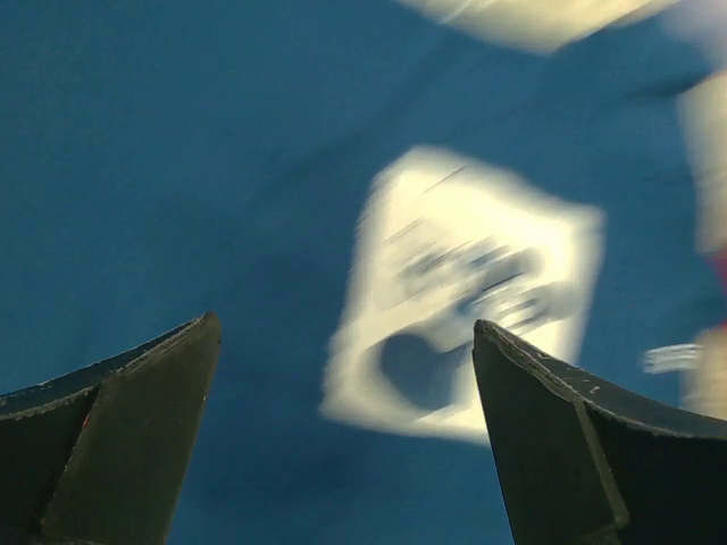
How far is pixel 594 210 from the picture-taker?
347mm

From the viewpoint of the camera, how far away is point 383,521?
0.895 feet

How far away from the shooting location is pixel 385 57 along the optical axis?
28.7 centimetres

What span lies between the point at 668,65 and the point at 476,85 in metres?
0.200

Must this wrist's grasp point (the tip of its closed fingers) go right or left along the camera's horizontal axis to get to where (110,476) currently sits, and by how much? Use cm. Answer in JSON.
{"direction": "left", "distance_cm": 4.4}

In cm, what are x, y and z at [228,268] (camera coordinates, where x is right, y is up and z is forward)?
(-7.4, 0.4, 24.8)

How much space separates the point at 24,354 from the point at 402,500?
0.225 metres

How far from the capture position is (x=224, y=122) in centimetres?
25.1

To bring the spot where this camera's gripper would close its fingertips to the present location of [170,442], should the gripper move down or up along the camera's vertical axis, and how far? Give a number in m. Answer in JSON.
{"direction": "down", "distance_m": 0.025}

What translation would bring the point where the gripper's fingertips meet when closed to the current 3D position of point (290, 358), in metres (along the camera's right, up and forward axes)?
(-0.035, -0.030, 0.108)

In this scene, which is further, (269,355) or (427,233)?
(427,233)

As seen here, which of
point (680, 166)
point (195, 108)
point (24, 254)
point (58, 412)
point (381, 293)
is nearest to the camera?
point (58, 412)

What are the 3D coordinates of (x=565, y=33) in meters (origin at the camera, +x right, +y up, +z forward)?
(0.160, 0.190, 0.346)

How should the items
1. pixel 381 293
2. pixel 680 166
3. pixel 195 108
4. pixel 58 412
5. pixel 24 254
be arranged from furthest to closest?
pixel 680 166, pixel 381 293, pixel 195 108, pixel 24 254, pixel 58 412

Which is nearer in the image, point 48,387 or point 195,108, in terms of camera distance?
point 48,387

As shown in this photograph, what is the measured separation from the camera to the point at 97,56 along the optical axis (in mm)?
229

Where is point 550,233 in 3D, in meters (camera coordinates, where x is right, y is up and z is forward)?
(0.140, 0.031, 0.330)

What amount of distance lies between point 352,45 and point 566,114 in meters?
0.174

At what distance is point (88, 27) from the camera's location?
228 millimetres

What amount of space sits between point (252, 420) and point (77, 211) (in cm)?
14.3

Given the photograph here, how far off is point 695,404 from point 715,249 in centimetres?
14.0

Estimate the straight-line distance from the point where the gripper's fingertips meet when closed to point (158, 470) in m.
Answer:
0.068

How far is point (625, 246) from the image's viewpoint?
357mm

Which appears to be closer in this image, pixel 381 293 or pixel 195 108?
pixel 195 108

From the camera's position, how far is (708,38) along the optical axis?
407mm

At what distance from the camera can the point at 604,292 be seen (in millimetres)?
347
